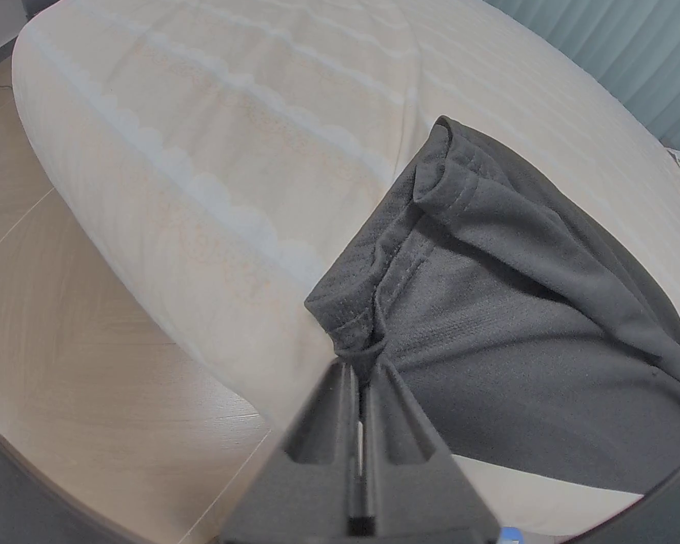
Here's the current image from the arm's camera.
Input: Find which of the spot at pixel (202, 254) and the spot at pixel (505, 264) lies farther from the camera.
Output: The spot at pixel (505, 264) is the more distant one.
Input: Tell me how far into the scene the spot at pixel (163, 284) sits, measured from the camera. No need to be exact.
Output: The spot at pixel (163, 284) sits about 0.11m away.
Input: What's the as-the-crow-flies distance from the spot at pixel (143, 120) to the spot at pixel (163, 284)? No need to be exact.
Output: Just about 0.10m.
